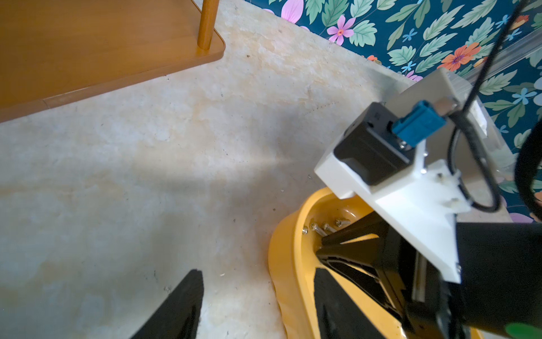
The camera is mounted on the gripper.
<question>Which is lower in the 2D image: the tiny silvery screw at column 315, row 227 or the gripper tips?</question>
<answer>the gripper tips</answer>
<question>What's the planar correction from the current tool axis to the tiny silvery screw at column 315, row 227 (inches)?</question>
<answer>right by 2.0 and down by 2.0</answer>
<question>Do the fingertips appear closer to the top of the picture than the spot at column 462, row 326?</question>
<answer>yes</answer>
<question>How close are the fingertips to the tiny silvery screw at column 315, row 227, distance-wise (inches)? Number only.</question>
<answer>4.5</answer>
